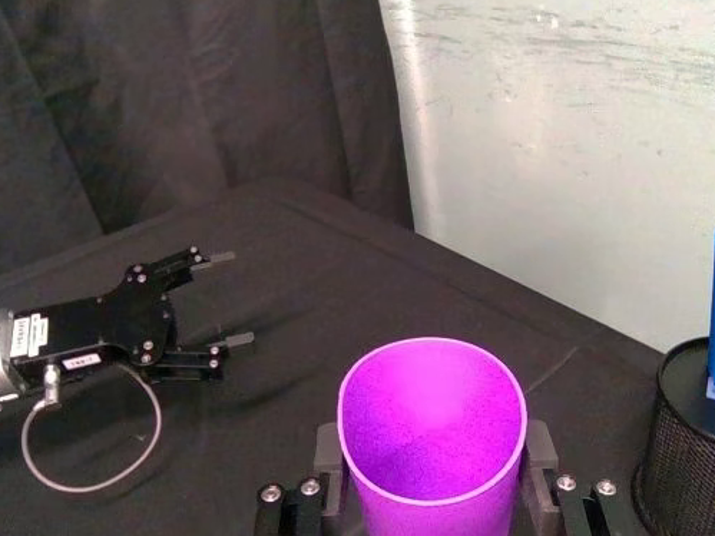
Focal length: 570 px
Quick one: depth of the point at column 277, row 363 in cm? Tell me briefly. About 50.5 centimetres.
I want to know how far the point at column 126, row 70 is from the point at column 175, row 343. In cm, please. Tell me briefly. Roughly 51.7 centimetres.
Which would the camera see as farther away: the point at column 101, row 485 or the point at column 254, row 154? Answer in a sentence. The point at column 254, row 154 is the farther one.
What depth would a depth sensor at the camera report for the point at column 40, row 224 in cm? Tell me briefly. Depth: 74.8 centimetres.
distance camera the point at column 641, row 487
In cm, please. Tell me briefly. Estimated at 33.2 centimetres.
